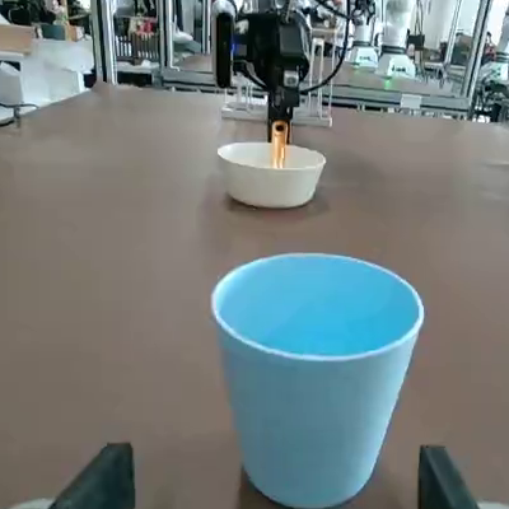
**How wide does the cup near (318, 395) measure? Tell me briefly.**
Around 6.6 cm across.

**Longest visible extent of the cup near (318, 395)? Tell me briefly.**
10.1 cm or so.

